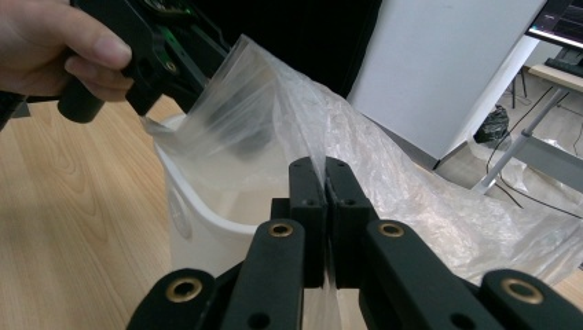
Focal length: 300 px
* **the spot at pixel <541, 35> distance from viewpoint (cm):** 135.6
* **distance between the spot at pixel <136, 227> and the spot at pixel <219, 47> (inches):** 8.5
